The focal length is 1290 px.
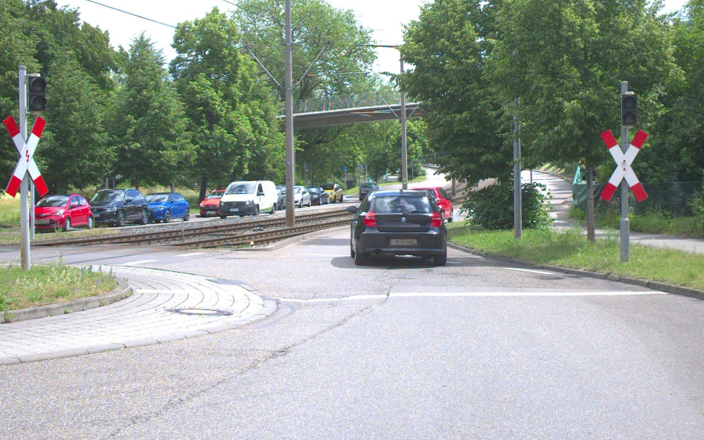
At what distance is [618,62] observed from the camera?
1019 inches

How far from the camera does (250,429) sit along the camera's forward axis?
813cm

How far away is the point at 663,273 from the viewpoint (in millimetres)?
20580

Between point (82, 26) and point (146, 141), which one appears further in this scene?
point (82, 26)

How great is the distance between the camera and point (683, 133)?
39591 mm

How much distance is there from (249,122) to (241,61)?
3704 millimetres

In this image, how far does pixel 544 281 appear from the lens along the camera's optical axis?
2117cm

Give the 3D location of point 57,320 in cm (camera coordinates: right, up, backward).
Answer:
(-317, -107, -1382)

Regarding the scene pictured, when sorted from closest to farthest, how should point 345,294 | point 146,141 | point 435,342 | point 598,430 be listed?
point 598,430 < point 435,342 < point 345,294 < point 146,141

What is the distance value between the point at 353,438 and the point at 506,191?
90.8ft

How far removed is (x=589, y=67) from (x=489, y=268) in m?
5.21

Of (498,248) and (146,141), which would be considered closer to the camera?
(498,248)

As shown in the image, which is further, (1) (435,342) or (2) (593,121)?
(2) (593,121)

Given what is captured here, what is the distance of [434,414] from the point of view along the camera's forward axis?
8908 mm

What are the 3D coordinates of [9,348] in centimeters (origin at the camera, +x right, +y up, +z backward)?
(-309, -115, -1160)

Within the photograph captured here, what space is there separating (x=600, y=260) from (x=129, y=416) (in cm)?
1547

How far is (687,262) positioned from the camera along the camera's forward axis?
21.6 m

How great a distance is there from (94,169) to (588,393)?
173ft

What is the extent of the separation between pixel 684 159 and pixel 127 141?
36395 millimetres

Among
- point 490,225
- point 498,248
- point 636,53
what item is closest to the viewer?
point 636,53

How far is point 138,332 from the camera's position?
13.0m

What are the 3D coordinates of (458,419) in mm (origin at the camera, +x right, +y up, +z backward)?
(718, -1337, -8680)

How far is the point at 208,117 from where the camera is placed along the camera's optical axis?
78470mm
